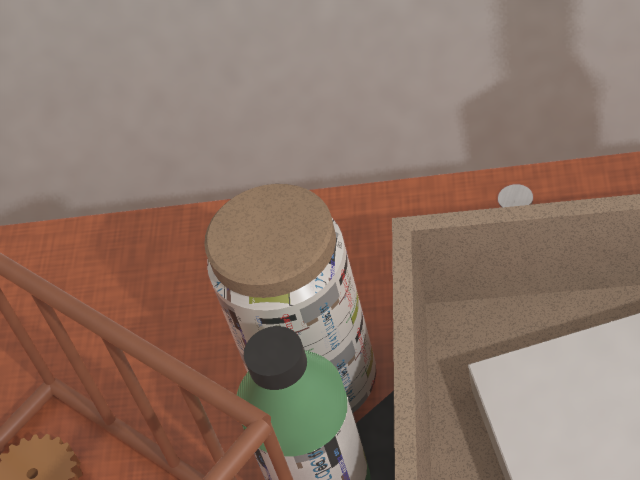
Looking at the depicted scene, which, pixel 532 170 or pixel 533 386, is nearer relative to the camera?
pixel 533 386

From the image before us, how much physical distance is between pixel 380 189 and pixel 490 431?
0.218 m

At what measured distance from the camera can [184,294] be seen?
2.862ft

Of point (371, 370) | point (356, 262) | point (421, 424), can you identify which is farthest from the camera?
point (356, 262)

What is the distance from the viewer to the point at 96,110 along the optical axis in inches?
47.71

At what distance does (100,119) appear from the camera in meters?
1.221

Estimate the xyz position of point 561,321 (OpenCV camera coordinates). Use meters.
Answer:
(0.146, 0.049, 0.802)

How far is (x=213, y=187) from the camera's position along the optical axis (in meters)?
1.292

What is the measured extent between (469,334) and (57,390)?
0.848 ft

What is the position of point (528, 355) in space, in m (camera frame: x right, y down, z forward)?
(0.119, 0.066, 0.756)

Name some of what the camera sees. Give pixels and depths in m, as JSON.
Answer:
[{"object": "coin", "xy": [515, 196], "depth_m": 0.871}, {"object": "bottle", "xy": [302, 408], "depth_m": 0.669}]

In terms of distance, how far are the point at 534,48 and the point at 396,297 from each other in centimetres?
47.3

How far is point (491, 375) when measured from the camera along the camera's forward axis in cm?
75.2

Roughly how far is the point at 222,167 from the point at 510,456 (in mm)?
616

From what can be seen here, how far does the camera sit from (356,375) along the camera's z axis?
765 millimetres

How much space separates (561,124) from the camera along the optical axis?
1.222 metres

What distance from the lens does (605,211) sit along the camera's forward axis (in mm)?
757

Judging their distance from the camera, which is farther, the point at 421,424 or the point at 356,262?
the point at 356,262
